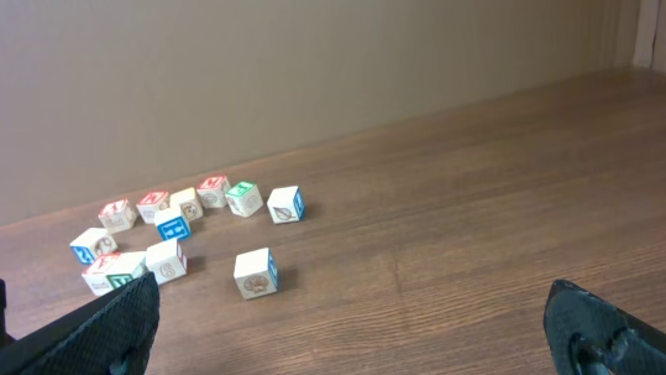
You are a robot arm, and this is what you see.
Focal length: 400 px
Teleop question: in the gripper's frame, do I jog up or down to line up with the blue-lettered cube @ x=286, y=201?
down
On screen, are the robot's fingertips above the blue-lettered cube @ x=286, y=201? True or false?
false
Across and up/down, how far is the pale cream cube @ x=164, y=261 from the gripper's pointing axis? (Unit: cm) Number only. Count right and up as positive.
-18.7, -19.2
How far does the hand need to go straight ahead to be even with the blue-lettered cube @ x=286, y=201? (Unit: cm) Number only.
30.9
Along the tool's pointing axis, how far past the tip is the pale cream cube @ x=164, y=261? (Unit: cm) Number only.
24.1
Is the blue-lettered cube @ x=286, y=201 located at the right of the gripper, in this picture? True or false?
false
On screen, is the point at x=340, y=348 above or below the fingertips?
below
